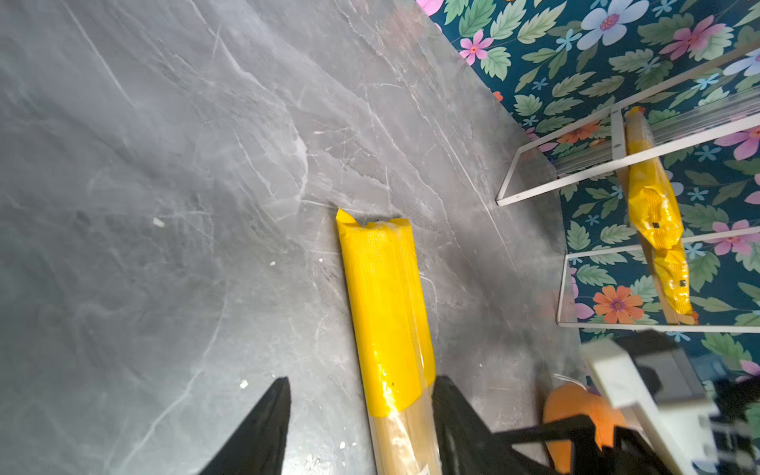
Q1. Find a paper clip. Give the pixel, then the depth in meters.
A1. No paper clip in this image.

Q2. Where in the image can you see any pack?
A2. (x=384, y=304)

